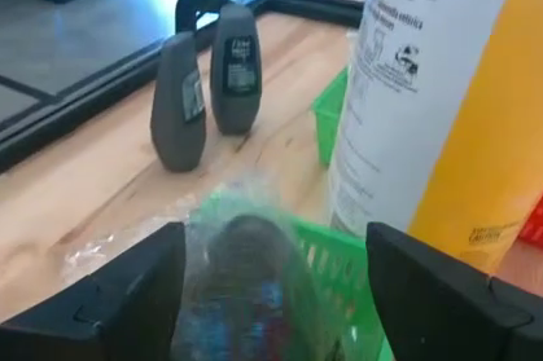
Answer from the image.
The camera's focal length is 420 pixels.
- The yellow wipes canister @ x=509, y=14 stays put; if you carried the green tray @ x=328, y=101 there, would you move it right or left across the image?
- Right.
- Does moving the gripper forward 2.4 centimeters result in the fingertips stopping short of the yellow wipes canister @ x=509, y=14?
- Yes.
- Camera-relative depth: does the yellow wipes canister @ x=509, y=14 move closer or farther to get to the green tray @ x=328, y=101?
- Farther.
